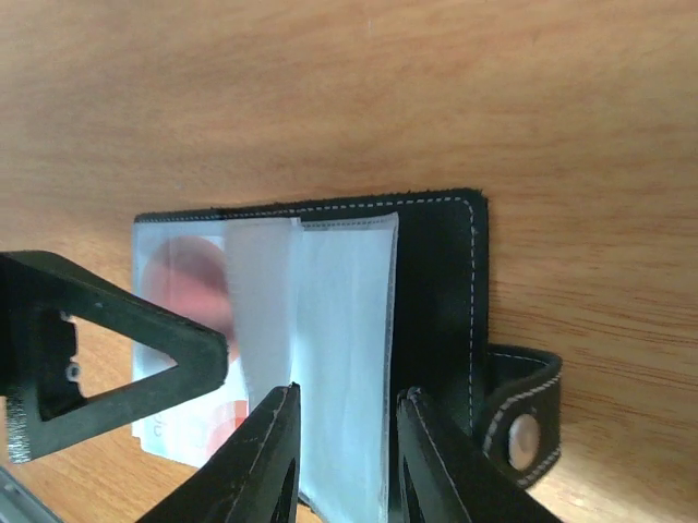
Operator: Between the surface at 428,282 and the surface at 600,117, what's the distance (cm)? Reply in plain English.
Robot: Roughly 5.7 cm.
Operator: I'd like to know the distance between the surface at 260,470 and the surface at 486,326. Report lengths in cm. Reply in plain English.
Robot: Approximately 7.1 cm.
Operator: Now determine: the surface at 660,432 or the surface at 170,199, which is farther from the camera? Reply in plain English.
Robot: It would be the surface at 170,199.
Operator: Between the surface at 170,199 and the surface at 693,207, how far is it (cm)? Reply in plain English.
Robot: Best guess: 17.7 cm.
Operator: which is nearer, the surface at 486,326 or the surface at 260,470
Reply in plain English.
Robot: The surface at 260,470 is the nearer one.
